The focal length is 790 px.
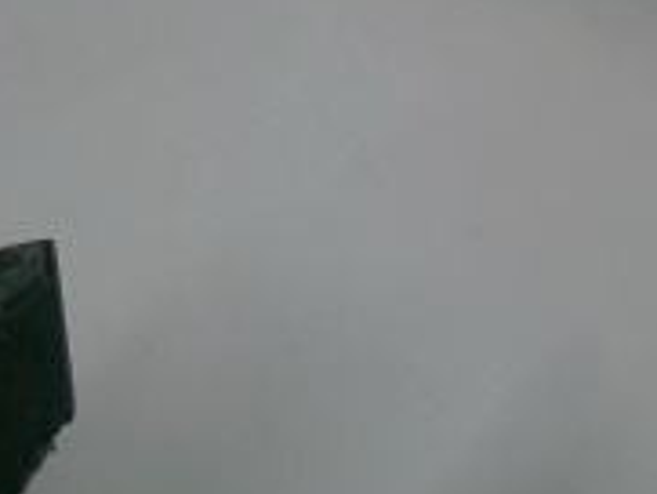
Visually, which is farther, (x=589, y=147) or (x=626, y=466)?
(x=589, y=147)

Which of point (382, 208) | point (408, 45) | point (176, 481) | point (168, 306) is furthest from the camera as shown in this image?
point (408, 45)

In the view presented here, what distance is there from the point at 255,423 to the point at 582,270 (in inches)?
3.94

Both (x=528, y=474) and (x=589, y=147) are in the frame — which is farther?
(x=589, y=147)

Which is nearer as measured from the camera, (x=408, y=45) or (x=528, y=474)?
(x=528, y=474)

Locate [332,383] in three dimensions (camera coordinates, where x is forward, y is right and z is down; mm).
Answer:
(185, 1, 32)

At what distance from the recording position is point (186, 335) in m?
0.19

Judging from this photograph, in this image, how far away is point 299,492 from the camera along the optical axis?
16.6 centimetres

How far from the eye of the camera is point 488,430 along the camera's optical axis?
0.589 feet

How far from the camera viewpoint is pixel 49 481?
0.16 meters

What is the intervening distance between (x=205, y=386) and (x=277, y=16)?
0.16 m

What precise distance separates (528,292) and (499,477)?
55mm

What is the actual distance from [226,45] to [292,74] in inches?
1.06

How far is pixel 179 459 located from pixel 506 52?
0.19 metres

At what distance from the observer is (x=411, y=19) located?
0.29m

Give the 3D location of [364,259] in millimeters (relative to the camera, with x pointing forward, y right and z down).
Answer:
(212, 10, 3)

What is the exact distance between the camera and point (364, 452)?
0.17 metres

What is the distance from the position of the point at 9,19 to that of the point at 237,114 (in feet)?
0.30

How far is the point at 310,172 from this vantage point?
23.3 centimetres

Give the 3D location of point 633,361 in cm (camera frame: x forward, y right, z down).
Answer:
(19.6, 7.7, 2.9)

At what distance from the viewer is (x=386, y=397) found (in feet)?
0.60

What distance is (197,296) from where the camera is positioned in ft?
0.65

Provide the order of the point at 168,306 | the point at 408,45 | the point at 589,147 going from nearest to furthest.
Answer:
the point at 168,306
the point at 589,147
the point at 408,45
